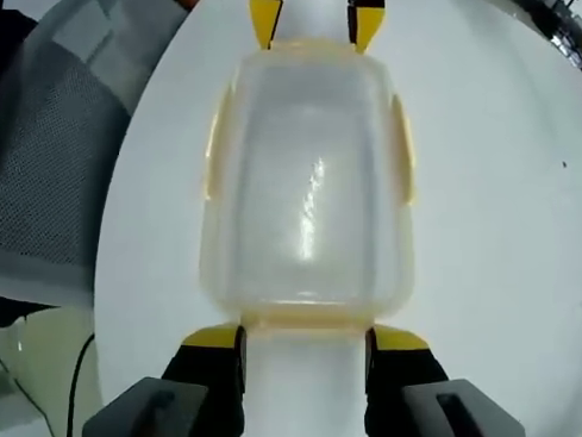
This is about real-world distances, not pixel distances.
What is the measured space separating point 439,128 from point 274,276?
0.214m

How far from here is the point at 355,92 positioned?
0.217 metres

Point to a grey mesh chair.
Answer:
[33,153]

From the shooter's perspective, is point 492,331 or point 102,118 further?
point 102,118

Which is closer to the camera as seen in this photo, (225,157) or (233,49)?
(225,157)

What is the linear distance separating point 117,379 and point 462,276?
342mm

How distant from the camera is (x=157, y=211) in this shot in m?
0.204

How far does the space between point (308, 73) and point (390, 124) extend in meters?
0.097

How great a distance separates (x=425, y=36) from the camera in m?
0.251

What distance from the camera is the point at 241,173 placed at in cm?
19.9

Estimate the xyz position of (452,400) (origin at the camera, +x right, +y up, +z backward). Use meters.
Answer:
(0.042, -0.049, -0.044)

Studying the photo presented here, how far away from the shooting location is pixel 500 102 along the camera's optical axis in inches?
8.81

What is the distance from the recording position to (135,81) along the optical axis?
0.259 m

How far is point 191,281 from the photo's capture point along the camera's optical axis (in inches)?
7.46

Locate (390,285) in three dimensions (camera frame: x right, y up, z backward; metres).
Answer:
(0.077, -0.052, -0.181)

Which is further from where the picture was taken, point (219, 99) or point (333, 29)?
point (333, 29)

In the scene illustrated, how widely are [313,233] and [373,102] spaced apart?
0.139m

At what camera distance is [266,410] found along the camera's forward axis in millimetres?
162
